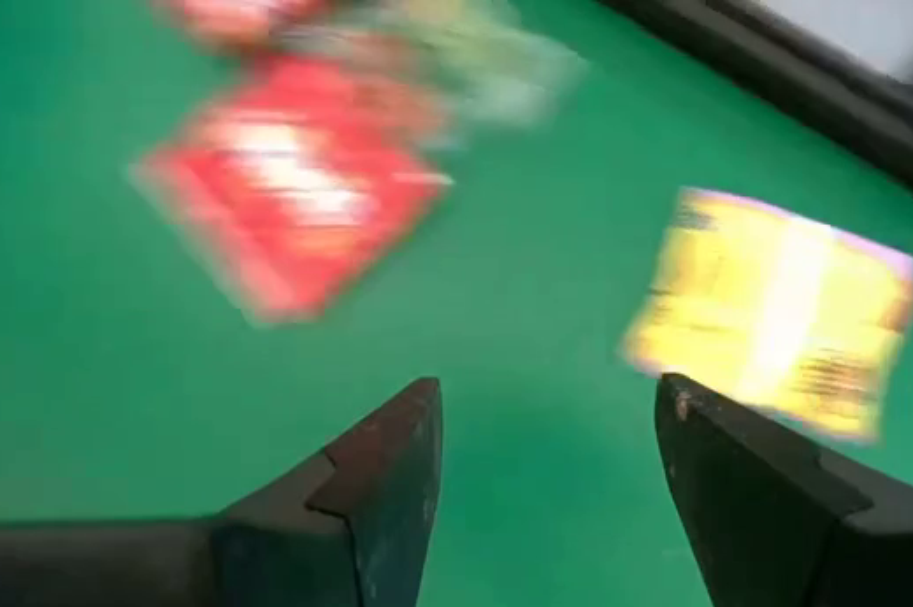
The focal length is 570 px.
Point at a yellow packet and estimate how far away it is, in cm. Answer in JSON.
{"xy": [783, 313], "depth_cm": 20.3}
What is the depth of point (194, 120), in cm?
22.5
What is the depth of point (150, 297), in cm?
21.4
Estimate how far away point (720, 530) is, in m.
0.08
